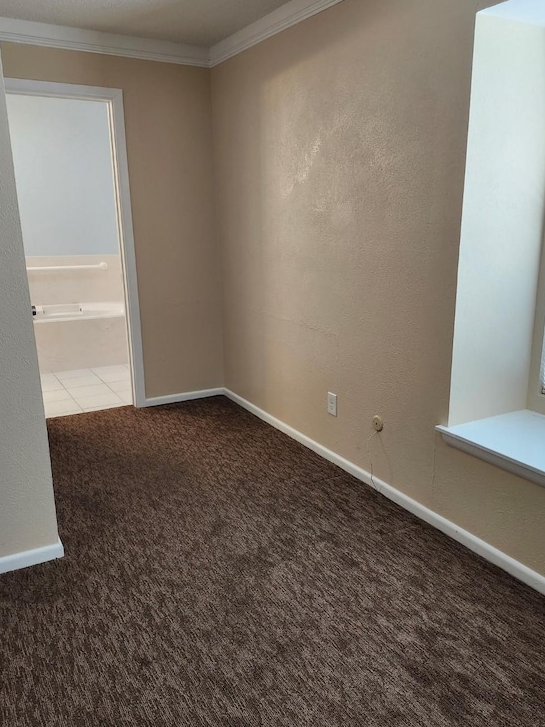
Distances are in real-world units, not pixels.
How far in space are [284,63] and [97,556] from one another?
2.61 m

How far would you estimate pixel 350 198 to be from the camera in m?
2.78

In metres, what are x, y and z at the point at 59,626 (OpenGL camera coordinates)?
(-0.70, -0.86, -1.94)

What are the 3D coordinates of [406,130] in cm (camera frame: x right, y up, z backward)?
(54, 94, -240)

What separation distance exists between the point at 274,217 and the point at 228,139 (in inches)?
31.0

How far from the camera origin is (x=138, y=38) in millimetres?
3660

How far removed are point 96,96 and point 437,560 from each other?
3270 mm

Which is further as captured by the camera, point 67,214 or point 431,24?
point 67,214

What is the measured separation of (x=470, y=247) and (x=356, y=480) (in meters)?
1.30

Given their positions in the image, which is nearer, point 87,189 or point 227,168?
point 227,168

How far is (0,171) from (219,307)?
7.77 feet

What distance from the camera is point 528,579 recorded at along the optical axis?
6.82ft

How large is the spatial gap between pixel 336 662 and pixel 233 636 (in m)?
0.34

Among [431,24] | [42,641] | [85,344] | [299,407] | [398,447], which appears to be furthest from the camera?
[85,344]

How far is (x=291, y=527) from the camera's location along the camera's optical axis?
8.30 feet

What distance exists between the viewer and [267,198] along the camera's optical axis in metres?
3.50

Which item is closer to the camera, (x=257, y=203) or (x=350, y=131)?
(x=350, y=131)

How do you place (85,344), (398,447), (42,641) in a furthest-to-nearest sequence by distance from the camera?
(85,344) > (398,447) > (42,641)

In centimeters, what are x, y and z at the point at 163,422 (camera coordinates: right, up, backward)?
(-71, -39, -389)

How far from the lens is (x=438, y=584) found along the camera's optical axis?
2.11m

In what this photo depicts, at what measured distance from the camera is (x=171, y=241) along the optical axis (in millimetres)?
4062

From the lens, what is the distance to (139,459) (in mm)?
3291

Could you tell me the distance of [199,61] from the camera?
3.90 metres
